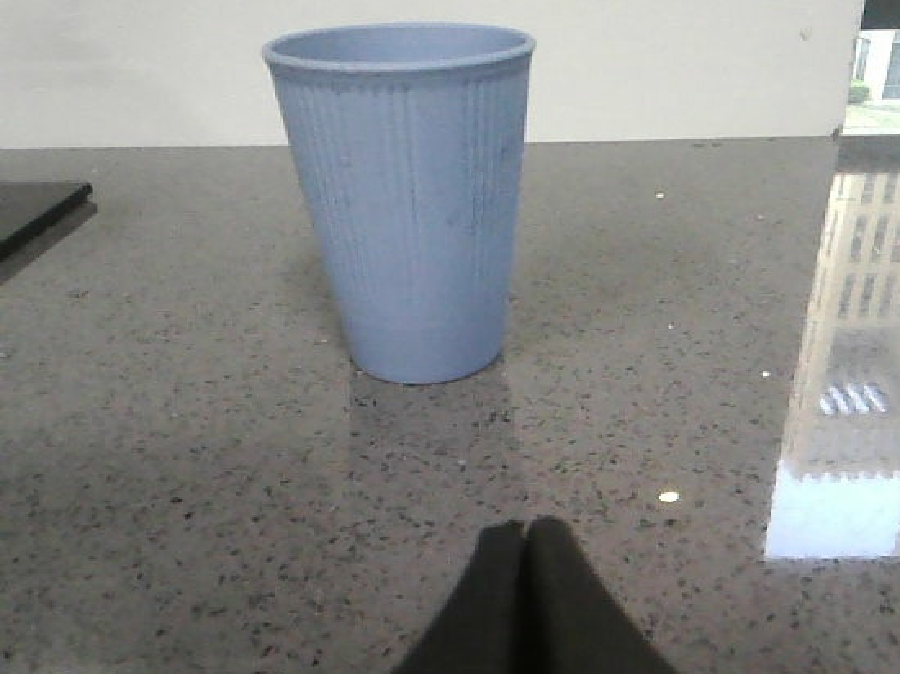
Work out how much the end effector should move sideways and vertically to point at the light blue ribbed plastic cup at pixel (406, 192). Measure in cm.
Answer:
3.4 cm to the left and 3.6 cm up.
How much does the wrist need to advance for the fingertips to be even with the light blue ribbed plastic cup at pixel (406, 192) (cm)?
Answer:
Roughly 13.6 cm.
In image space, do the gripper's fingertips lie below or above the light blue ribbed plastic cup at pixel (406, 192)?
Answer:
Below.
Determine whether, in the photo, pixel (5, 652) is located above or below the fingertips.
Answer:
Below.
